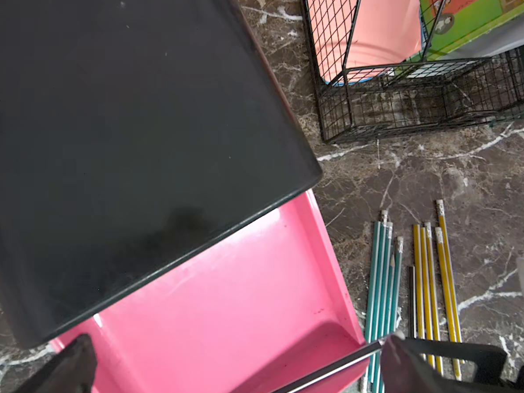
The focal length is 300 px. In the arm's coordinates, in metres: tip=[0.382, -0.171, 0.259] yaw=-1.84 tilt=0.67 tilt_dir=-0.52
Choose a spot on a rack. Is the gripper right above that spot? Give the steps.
Rack: pixel (424, 94)
Spot straight below the gripper: (202, 288)
Error right in the image ≈ 0.310 m
Error up in the image ≈ 0.219 m
Image right, in the arm's axes = (cos(yaw), sin(yaw)) = (cos(-1.84), sin(-1.84)) = (-0.266, -0.964)
Image up, in the arm's axes = (-sin(yaw), cos(yaw)) = (0.964, -0.266)
Move = error right × image right + error up × image up = 0.310 × (-0.266, -0.964) + 0.219 × (0.964, -0.266) = (0.129, -0.357) m
New position = tip + move = (0.382, -0.171) + (0.129, -0.357) = (0.511, -0.528) m
Length of the move = √(0.129² + (-0.357)²) = 0.380 m
Lined up (within 0.02 m)? 0.380 ≥ 0.02, so no
